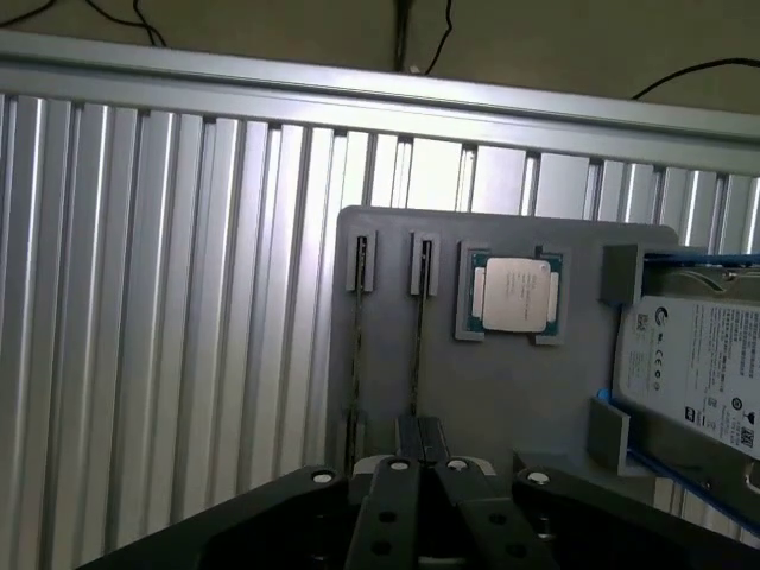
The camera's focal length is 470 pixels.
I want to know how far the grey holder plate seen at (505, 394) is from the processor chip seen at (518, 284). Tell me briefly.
Around 6.9 centimeters.
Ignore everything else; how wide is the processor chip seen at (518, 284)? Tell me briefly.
Approximately 3.9 centimeters.
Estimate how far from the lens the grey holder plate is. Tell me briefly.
Roughly 28.3 centimeters.
